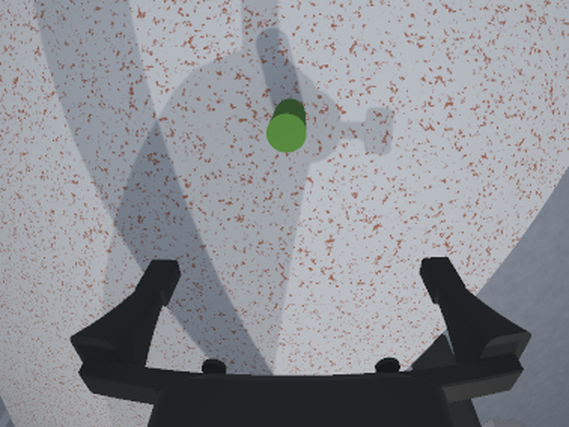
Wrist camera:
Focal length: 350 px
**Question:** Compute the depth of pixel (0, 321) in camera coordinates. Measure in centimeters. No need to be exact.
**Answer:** 37

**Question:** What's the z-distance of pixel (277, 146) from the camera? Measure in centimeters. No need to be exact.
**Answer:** 19

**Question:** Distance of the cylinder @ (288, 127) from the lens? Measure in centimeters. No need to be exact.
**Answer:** 18

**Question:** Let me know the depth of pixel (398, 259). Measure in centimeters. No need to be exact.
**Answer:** 29

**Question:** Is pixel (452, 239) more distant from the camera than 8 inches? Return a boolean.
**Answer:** true

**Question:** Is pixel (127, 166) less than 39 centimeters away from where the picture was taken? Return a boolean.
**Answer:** true

